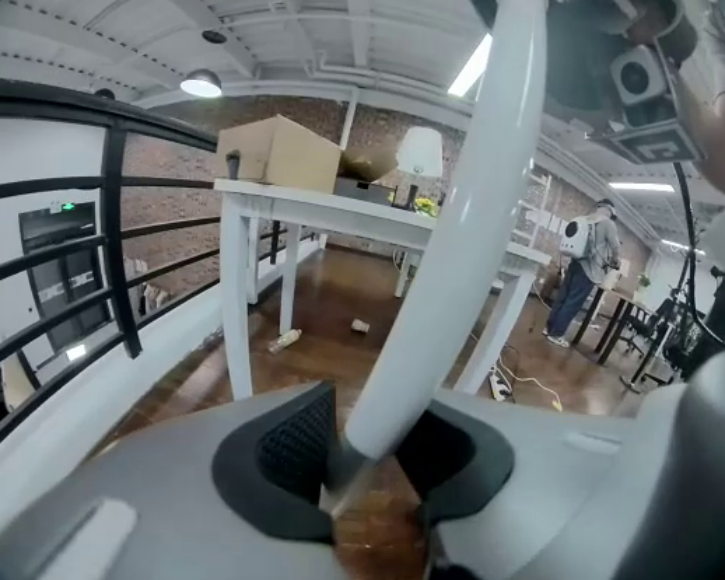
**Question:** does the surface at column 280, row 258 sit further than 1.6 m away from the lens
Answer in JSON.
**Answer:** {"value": true}

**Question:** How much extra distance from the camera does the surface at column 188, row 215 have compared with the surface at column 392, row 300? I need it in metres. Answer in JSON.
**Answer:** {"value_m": 1.32}

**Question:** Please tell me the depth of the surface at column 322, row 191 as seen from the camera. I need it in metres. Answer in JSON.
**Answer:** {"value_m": 0.52}

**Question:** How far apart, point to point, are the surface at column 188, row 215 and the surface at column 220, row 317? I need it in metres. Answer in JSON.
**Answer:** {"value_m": 3.85}

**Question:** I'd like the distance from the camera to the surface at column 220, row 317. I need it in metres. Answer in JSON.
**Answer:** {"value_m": 1.10}

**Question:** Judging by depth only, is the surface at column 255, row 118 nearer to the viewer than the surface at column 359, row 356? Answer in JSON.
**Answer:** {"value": false}

